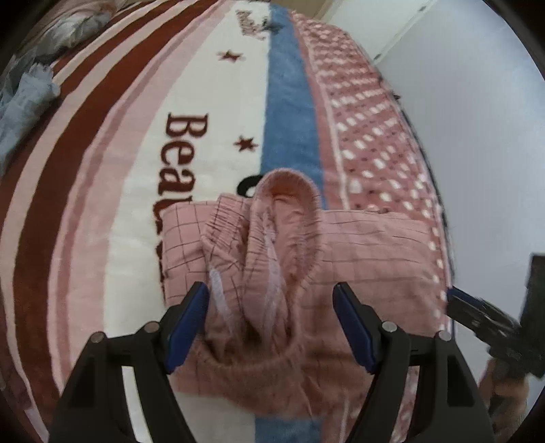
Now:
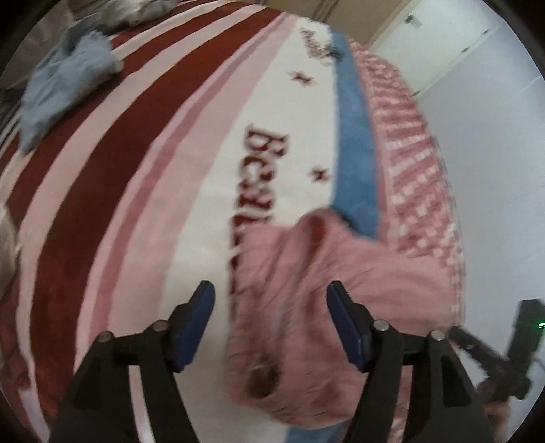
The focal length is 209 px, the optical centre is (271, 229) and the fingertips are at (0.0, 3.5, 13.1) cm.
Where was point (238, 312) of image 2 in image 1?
[166, 296]
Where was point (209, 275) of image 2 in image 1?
[142, 264]
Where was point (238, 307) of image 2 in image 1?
[165, 291]
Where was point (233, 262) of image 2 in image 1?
[158, 248]
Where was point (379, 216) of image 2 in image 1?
[323, 175]
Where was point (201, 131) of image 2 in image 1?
[125, 131]
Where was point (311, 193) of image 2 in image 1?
[235, 165]
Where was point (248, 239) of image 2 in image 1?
[166, 222]
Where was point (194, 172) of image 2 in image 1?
[119, 171]
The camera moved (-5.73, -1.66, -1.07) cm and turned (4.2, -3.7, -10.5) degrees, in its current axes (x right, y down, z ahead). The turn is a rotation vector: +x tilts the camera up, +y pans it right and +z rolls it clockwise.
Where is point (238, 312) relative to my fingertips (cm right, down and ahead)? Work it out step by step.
Same point in image 1: (166, 296)
Lens distortion: too large to triangulate
Depth by eye ≈ 15.9 cm
Right of the camera ≈ -2.6 cm
Down from the camera ≈ 6.7 cm
Offset = (right, down, depth) − fingertips = (-2.6, 6.7, 15.9) − (0.0, 3.5, 13.1) = (-2.6, 3.2, 2.8) cm
Would closing now pinch that exact spot? no
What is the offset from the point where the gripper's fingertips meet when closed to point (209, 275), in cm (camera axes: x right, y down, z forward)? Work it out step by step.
Same point in image 1: (142, 264)
Lens distortion: too large to triangulate
Depth by eye ≈ 17.1 cm
Right of the camera ≈ -5.3 cm
Down from the camera ≈ 3.9 cm
Offset = (right, down, depth) − fingertips = (-5.3, 3.9, 17.1) − (0.0, 3.5, 13.1) = (-5.3, 0.4, 4.0) cm
Would closing now pinch that exact spot? no
